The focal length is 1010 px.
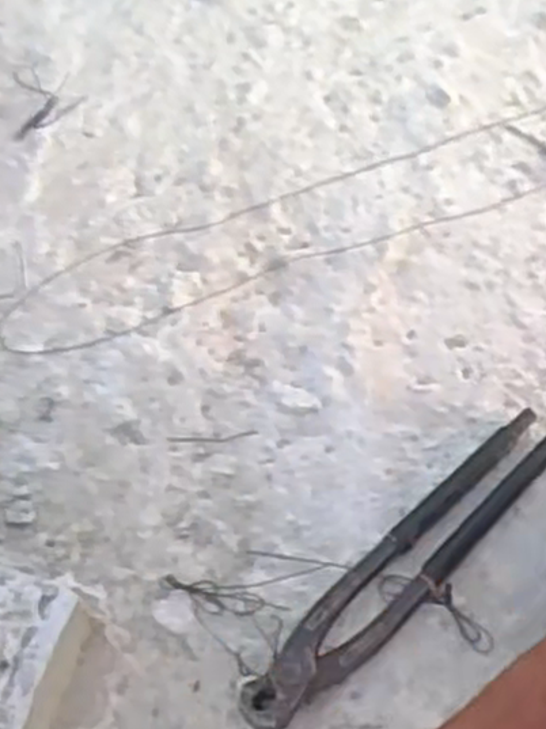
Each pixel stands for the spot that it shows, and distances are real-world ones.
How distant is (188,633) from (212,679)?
0.026 meters

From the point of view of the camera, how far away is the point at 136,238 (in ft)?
2.054

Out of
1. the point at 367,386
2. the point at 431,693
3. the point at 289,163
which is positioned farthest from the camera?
the point at 289,163

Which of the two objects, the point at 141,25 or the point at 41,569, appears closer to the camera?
the point at 41,569

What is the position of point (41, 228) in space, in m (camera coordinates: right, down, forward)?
(-0.144, -0.084, 0.629)

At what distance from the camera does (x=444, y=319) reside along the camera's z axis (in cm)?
60.9

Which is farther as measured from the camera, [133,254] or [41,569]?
[133,254]

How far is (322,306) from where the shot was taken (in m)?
0.611

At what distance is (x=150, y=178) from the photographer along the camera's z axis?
652mm

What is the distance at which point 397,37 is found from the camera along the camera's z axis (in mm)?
715

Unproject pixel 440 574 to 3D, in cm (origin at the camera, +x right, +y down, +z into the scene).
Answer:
(8.7, 10.9, 52.7)

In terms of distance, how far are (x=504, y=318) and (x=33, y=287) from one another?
0.283m

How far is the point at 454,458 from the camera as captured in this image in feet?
1.849

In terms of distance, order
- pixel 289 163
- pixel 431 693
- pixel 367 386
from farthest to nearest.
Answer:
pixel 289 163 → pixel 367 386 → pixel 431 693

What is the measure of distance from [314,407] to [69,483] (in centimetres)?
14.2

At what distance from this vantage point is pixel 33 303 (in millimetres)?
602

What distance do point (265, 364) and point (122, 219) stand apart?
5.30 inches

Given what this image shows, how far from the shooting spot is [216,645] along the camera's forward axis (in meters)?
0.507

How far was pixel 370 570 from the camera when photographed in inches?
20.30

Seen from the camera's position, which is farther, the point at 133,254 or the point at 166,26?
the point at 166,26

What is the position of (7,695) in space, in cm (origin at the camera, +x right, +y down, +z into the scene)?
(-11.6, 14.5, 43.5)

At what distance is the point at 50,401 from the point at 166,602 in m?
0.136

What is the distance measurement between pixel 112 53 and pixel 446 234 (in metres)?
0.268
